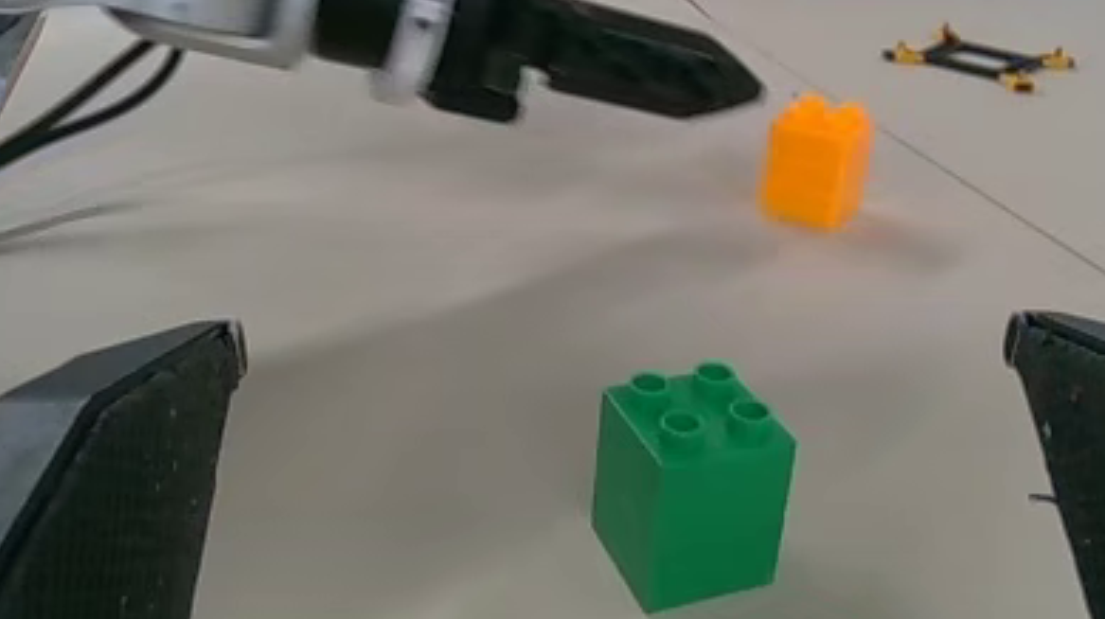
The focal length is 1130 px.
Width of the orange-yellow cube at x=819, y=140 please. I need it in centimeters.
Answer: Around 3.8 cm.
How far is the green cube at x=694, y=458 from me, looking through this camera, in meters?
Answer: Around 0.232 m.
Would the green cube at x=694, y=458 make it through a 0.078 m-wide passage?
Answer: Yes.
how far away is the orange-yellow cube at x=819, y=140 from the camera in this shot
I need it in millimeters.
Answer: Around 413 mm.
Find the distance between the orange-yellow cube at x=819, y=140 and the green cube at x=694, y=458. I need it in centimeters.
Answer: Around 21.1 cm.
